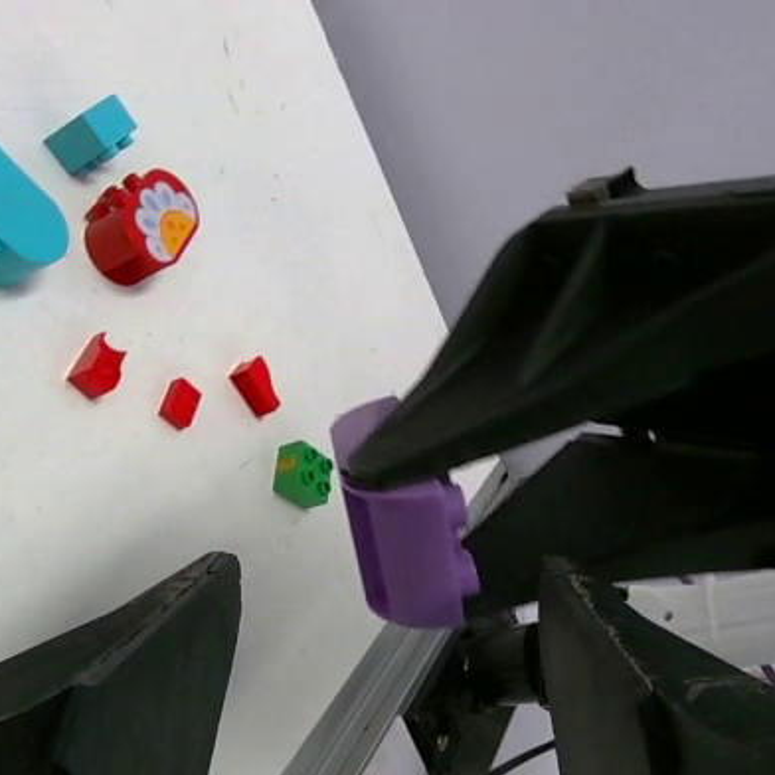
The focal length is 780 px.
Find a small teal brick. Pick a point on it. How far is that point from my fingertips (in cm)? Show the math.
Where the fingertips would meet: at (386, 569), depth ≈ 14.9 cm
Small teal brick: at (84, 143), depth ≈ 38.7 cm
Ahead = object depth − fingertip depth = 38.7 − 14.9 = 23.8 cm
Right of the fingertips ≈ -16.1 cm
Down from the fingertips ≈ -18.7 cm
Total distance = √(ahead² + right² + down²) = √(23.8² + (-16.1)² + (-18.7)²) = 34.3 cm
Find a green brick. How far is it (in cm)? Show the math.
Position in the image: (303, 473)
Opposite edges: (299, 506), (308, 445)
Apparent size = √((308 − 299)² + (506 − 445)²) = 62 px
Actual size ≈ 3.9 cm
Depth = focal length × actual size ÷ apparent size = 780 × 3.9 ÷ 62 = 49.1 cm
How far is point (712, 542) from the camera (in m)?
0.169
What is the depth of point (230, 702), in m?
0.418
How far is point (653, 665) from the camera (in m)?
0.090
